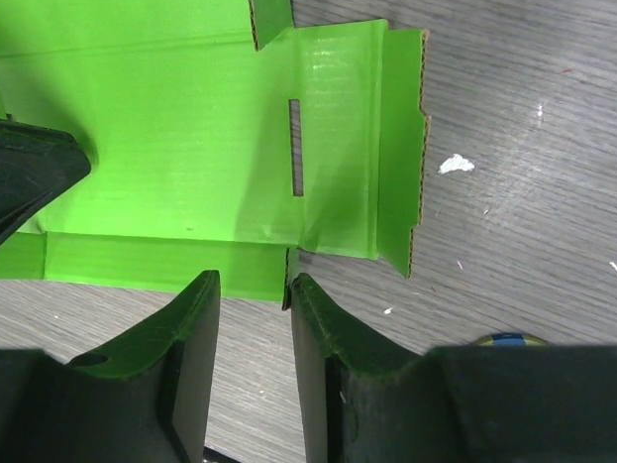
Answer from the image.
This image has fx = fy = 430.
[request] By how much, and which way, is the paper box located at (165, 71) off to the side of the gripper? Answer in cm.
[reply] 3.1 to the left
[request] what's the forward distance to the paper box located at (165, 71) from the fingertips along the tool axis
Answer in cm. Leave out the unit.
[reply] 6.0
